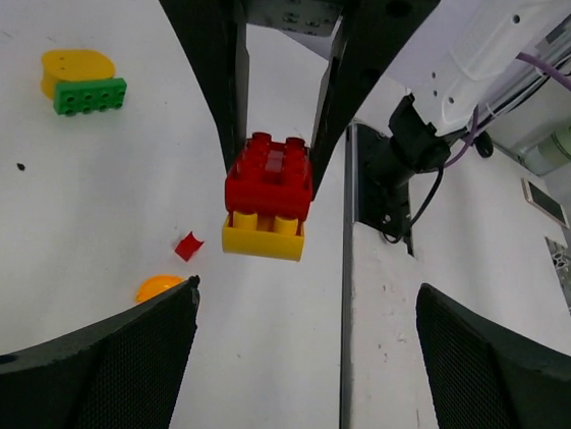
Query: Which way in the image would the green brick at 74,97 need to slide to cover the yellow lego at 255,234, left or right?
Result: right
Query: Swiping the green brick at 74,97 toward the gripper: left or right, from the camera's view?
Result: right
